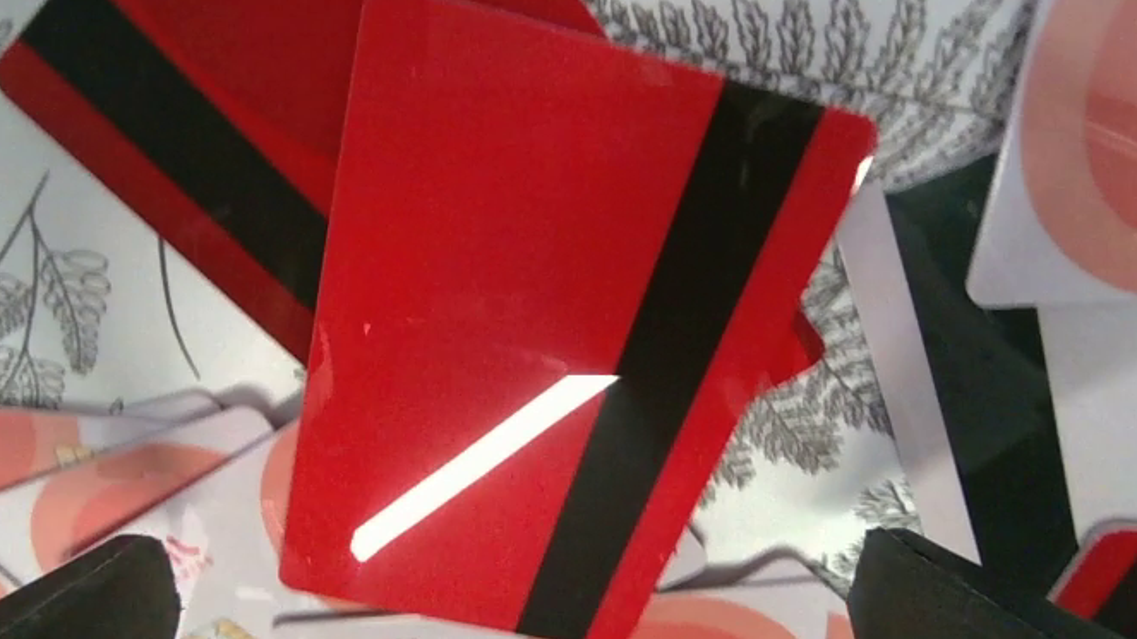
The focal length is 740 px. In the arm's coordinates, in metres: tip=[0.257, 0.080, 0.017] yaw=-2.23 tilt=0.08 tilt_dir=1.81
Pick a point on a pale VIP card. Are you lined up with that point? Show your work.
Pale VIP card: pixel (45, 519)
Going straight down, the gripper lands at: (524, 526)
Offset right in the picture: about -0.072 m
Offset up in the picture: about -0.003 m
Picture right, in the arm's axes = (cos(yaw), sin(yaw)) = (cos(-2.23), sin(-2.23)) = (-0.612, -0.790)
Picture up, in the arm's axes = (-sin(yaw), cos(yaw)) = (0.790, -0.612)
Move = offset right * picture right + offset up * picture up = -0.072 * (-0.612, -0.790) + (-0.003) * (0.790, -0.612) = (0.042, 0.059) m
Target = tip + move = (0.257, 0.080) + (0.042, 0.059) = (0.299, 0.139) m
Length of the move = sqrt(0.042^2 + 0.059^2) = 0.072 m
Lined up (within 0.02 m)? 0.072 >= 0.02, so no
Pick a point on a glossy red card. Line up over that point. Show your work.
Glossy red card: pixel (590, 203)
Going straight down, the gripper lands at: (524, 526)
Offset right in the picture: about 0.008 m
Offset up in the picture: about 0.047 m
Picture right, in the arm's axes = (cos(yaw), sin(yaw)) = (cos(-2.23), sin(-2.23)) = (-0.612, -0.790)
Picture up, in the arm's axes = (-sin(yaw), cos(yaw)) = (0.790, -0.612)
Move = offset right * picture right + offset up * picture up = 0.008 * (-0.612, -0.790) + 0.047 * (0.790, -0.612) = (0.032, -0.035) m
Target = tip + move = (0.257, 0.080) + (0.032, -0.035) = (0.289, 0.045) m
Length of the move = sqrt(0.032^2 + (-0.035)^2) = 0.047 m
Already lined up (within 0.02 m)? 0.047 >= 0.02, so no
